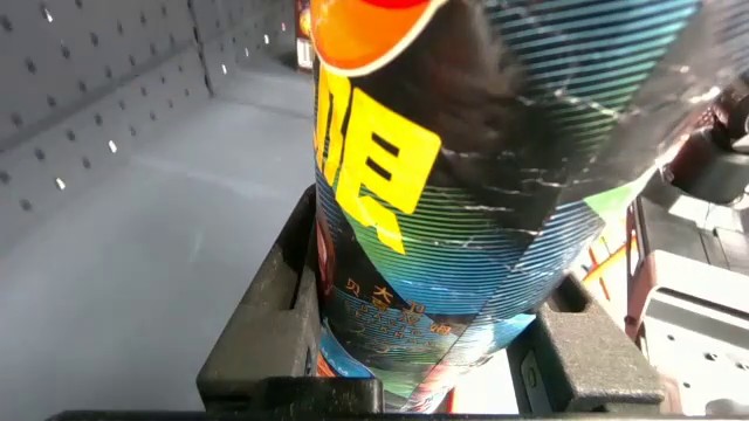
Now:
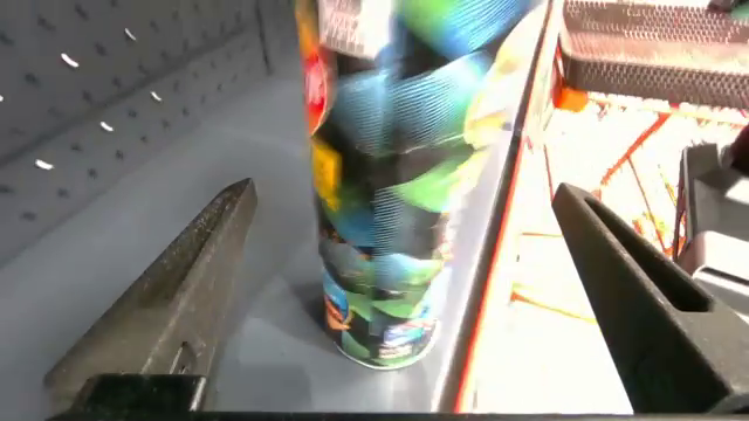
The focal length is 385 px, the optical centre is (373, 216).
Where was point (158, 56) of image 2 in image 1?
[73, 85]
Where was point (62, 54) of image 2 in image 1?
out of view
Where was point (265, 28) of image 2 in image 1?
[204, 48]
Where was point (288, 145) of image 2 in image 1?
[233, 183]
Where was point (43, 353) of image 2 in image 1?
out of view
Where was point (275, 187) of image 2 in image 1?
[218, 236]
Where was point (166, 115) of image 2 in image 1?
[87, 151]
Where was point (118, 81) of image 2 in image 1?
[19, 116]
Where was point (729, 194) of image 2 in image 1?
[672, 211]
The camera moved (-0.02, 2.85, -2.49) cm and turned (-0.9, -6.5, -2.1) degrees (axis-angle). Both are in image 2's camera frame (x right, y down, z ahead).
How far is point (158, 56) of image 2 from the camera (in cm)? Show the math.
Same point in image 1: (73, 85)
Lens distortion: small
Without the rotation = (73, 85) rotated by (0.9, 6.5, 2.1) degrees = (141, 79)
Disparity in y = 79 - 56 = 23 px
Pixels from centre = 79 - 216 = -137 px
Depth = (focal length * move down - pixels from centre * move ahead) / disparity = (385 * 2.85 - (-137) * (-2.49)) / 23 = (1097.25 - 341.13) / 23 = 756.12 / 23 = 32.9 cm
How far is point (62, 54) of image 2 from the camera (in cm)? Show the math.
Same point in image 1: out of view, so can't triangulate
Depth ~ 25.5 cm
